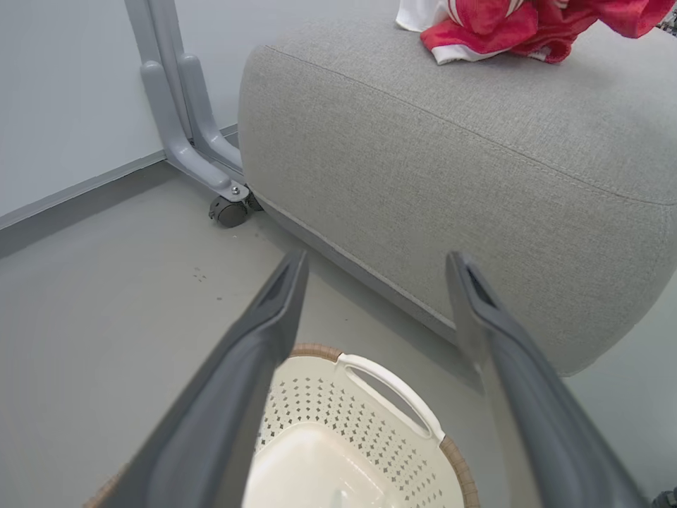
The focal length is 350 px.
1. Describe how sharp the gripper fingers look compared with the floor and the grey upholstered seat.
The gripper fingers look blurrier than the floor and the seat.
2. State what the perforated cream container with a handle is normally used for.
It is normally used for holding or carrying things such as laundry.
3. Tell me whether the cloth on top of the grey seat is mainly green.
No, the cloth is mainly red with some white.
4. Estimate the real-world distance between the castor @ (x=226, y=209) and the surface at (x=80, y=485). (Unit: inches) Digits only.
16.4
